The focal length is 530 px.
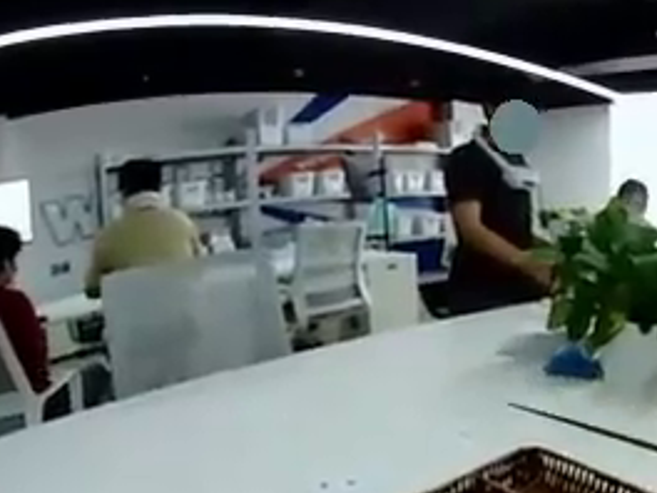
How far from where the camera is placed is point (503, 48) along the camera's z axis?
486.0cm

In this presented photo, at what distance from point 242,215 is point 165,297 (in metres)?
3.843

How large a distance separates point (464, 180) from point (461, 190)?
36 mm

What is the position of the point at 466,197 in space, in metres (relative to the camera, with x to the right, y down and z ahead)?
(0.452, -0.173, 1.721)

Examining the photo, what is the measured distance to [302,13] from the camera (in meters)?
3.970

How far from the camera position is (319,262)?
3.099 m

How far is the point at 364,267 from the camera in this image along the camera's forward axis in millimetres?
3264

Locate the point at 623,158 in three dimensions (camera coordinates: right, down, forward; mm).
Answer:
(3134, -1160, 5117)

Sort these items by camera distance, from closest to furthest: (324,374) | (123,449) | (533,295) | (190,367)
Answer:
(123,449)
(324,374)
(190,367)
(533,295)

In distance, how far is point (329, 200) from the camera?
5.284m

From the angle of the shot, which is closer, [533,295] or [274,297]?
[274,297]

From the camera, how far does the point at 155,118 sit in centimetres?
494.9

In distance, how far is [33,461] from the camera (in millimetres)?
689

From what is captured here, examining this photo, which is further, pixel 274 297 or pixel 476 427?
pixel 274 297

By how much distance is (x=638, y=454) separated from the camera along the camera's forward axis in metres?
0.565

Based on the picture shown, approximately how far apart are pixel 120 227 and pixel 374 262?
164.4 centimetres

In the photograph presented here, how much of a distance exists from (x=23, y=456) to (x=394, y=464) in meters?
0.602

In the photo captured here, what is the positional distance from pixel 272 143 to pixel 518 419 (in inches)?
187.94

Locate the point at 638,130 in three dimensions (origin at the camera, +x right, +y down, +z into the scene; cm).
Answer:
(322.7, -147.5, 494.8)

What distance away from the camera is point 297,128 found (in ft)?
17.736

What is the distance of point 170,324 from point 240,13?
127.81 inches

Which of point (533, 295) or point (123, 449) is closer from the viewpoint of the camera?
point (123, 449)

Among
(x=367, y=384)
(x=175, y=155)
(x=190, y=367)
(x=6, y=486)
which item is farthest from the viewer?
(x=175, y=155)
